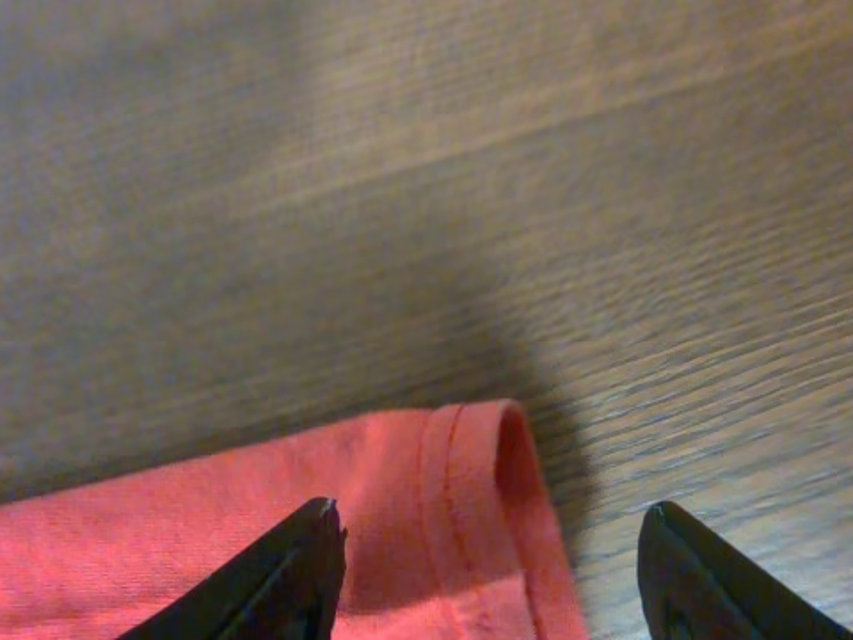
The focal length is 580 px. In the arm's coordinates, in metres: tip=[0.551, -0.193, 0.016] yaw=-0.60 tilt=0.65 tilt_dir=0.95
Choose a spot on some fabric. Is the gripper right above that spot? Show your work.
Fabric: pixel (59, 566)
Spot straight below the gripper: (489, 527)
Offset right in the image ≈ -0.081 m
Offset up in the image ≈ -0.009 m
Image right, in the arm's axes = (cos(yaw), sin(yaw)) = (cos(-0.60), sin(-0.60)) = (0.825, -0.565)
Image up, in the arm's axes = (-sin(yaw), cos(yaw)) = (0.565, 0.825)
Move = offset right · image right + offset up · image up = -0.081 · (0.825, -0.565) + (-0.009) · (0.565, 0.825) = (-0.072, 0.038) m
Target = tip + move = (0.551, -0.193) + (-0.072, 0.038) = (0.479, -0.155) m
Distance to move = √((-0.072)² + 0.038²) = 0.081 m
Lined up (within 0.02 m)? 0.081 ≥ 0.02, so no
